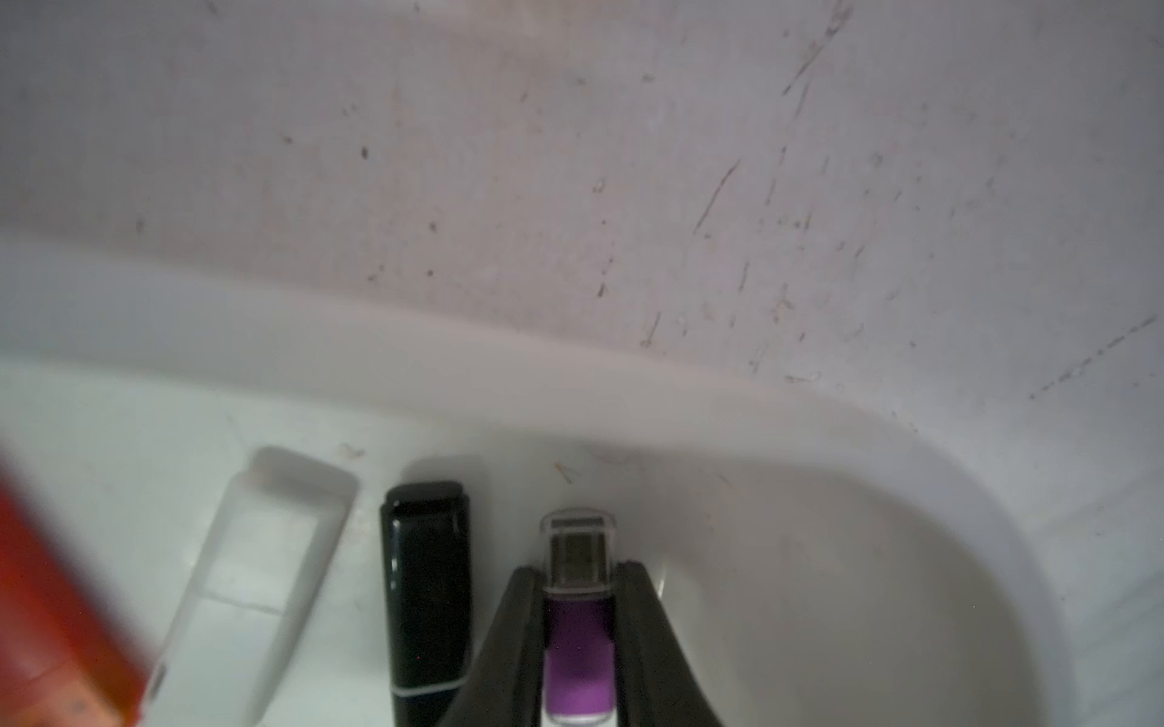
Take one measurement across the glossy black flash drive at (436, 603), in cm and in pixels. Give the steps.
True size ≈ 1.7 cm
Opposite edges: (386, 605), (472, 602)
Apparent size = √((472 − 386)² + (605 − 602)²) = 86 px
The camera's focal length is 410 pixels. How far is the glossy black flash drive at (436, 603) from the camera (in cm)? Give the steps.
Depth = focal length × true size / apparent size = 410 × 1.7 / 86 = 8.1 cm
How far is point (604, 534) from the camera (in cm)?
9.2
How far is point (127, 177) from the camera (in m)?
0.07
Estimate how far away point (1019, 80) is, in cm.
10.9
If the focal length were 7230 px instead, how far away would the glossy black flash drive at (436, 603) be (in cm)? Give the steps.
Depth = focal length × true size / apparent size = 7230 × 1.7 / 86 = 142.9 cm
